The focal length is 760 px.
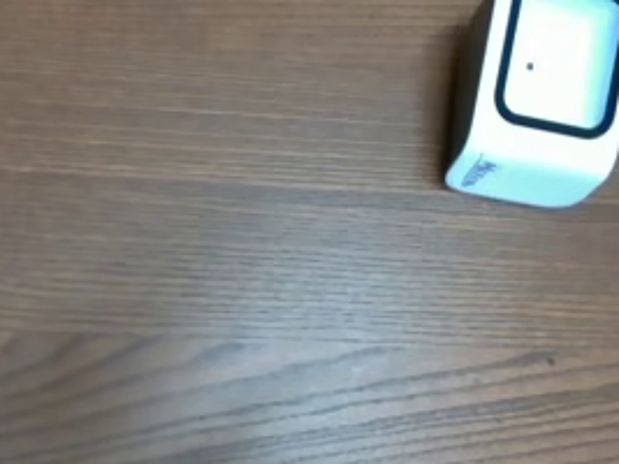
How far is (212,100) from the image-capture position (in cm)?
45.5

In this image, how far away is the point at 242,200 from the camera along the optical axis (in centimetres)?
44.2

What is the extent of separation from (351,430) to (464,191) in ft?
0.524

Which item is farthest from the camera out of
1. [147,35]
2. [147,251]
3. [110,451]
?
[147,35]

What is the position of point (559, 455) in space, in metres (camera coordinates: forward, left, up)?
(0.435, -0.148, -0.132)

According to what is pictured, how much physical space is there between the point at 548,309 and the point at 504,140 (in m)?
0.115

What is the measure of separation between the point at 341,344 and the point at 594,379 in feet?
0.519

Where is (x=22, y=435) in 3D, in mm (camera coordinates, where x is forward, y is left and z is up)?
(394, 147, -104)

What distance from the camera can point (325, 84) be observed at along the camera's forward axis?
469 mm

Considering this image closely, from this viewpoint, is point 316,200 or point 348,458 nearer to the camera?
point 348,458

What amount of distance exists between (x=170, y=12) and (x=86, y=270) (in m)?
0.165

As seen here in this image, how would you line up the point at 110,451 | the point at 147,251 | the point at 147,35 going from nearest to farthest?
the point at 110,451 < the point at 147,251 < the point at 147,35

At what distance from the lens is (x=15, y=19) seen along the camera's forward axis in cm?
44.8

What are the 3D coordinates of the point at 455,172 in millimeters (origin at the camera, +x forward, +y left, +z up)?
(443, -87, 35)

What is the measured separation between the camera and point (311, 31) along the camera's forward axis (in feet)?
1.563

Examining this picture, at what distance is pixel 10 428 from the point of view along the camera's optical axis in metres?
0.394

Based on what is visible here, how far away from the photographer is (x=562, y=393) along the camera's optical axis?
1.456ft

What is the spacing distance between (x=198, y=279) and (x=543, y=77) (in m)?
0.223

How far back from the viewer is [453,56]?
488 mm

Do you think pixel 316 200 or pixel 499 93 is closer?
pixel 499 93

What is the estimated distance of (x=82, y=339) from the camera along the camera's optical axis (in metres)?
0.410

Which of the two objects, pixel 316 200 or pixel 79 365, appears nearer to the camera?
pixel 79 365

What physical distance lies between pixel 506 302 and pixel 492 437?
8.0 cm
